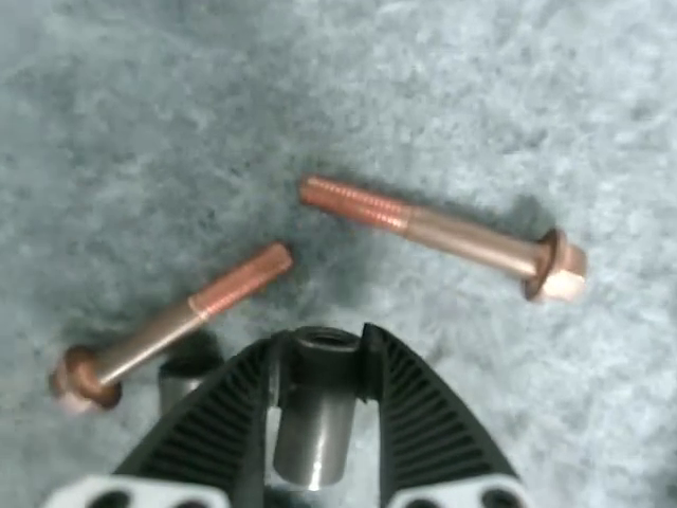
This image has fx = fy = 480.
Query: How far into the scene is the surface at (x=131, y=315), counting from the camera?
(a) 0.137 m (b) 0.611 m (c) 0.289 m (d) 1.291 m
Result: (a) 0.137 m
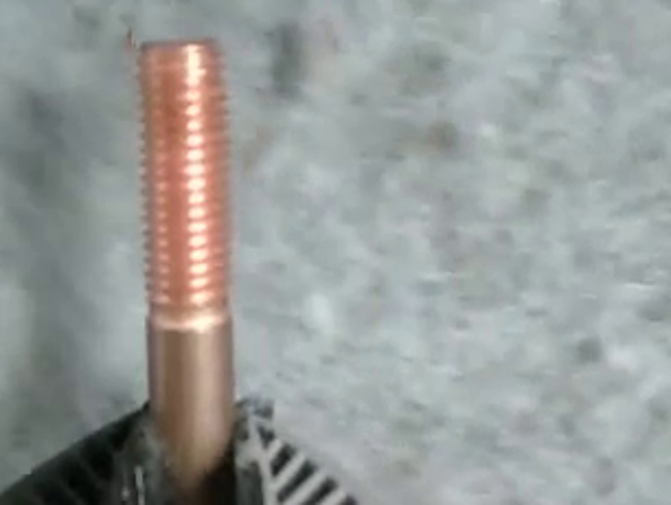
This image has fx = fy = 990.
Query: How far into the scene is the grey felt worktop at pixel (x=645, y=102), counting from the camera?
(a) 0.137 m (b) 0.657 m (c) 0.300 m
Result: (a) 0.137 m
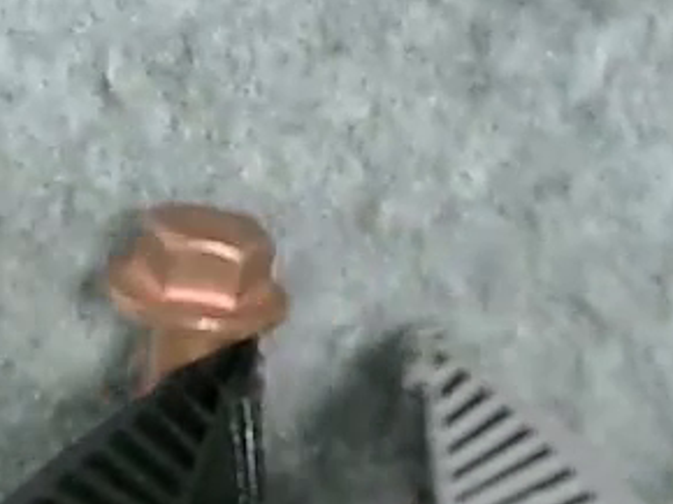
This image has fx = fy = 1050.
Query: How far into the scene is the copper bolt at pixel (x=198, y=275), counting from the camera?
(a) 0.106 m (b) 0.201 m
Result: (a) 0.106 m
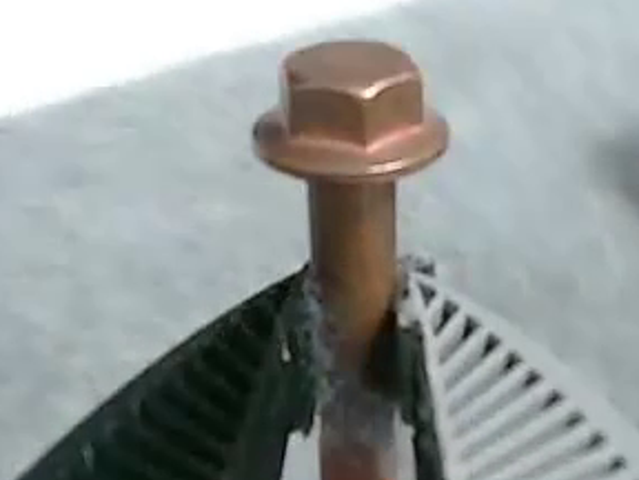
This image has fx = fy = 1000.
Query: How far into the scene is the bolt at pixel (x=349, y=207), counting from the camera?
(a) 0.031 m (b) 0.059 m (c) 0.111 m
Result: (c) 0.111 m
